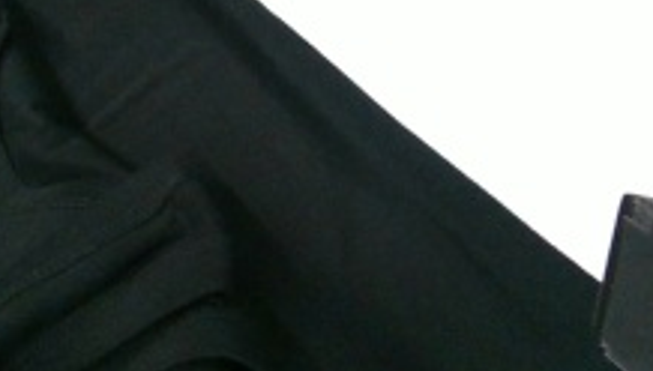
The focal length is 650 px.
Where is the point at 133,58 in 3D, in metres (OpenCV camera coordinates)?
(-0.077, -0.051, 0.250)

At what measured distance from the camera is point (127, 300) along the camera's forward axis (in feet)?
0.60

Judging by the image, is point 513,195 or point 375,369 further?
point 513,195

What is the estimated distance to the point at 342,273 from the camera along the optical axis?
20.9cm

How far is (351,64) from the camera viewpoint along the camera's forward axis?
24.6 centimetres

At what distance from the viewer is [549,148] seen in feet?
0.75

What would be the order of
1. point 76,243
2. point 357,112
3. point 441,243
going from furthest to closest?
point 357,112, point 441,243, point 76,243

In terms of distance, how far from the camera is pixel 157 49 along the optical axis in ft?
0.82

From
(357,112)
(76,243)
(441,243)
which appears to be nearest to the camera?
(76,243)

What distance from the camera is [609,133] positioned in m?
0.23

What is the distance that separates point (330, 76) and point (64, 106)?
0.10m

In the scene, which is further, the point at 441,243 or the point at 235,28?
the point at 235,28

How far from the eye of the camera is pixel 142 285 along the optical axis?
7.26 inches

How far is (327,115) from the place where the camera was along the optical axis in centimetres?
23.2

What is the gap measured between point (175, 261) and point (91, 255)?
0.03 m

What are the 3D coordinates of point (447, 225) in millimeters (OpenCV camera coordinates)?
(37, 12, 214)

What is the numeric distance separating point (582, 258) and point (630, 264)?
12.5 centimetres

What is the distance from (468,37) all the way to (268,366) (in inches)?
5.55

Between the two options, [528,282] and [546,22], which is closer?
[528,282]

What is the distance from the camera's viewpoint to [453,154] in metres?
0.23

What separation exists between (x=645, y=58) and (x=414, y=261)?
10.9cm

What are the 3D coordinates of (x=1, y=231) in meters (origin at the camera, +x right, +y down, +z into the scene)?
(-0.108, 0.016, 0.203)

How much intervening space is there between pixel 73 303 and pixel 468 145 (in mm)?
138
